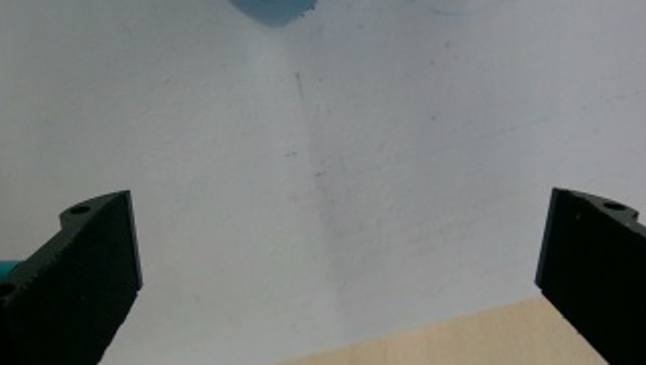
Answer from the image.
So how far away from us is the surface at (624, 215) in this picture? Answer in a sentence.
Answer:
The surface at (624, 215) sits about 8.4 centimetres away.
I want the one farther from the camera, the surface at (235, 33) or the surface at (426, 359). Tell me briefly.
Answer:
The surface at (426, 359), by depth.
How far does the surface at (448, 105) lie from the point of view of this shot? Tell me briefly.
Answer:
About 25.8 centimetres.
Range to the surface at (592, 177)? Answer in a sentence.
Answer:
Its depth is about 28.6 centimetres.
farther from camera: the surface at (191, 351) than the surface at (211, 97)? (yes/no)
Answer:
yes
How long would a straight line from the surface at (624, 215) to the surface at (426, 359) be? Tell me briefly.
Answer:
Just about 26.1 centimetres.
